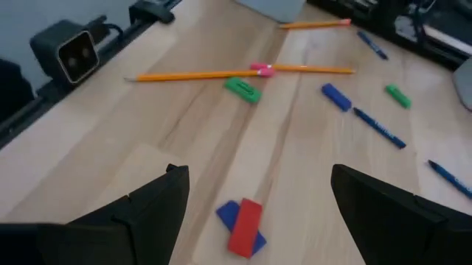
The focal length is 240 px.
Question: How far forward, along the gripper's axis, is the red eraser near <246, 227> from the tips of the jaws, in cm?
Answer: 6.8 cm

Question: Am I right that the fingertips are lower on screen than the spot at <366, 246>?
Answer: No

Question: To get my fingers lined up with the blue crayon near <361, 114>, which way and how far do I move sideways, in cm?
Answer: Right 17.0 cm

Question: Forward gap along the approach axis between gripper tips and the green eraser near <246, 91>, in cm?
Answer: 21.0 cm

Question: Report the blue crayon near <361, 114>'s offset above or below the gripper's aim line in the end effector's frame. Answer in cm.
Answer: Down 3.9 cm

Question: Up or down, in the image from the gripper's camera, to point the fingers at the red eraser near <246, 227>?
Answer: Down

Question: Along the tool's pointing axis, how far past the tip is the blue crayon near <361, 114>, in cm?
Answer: 23.7 cm

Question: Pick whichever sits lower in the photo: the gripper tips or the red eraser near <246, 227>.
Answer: The red eraser near <246, 227>

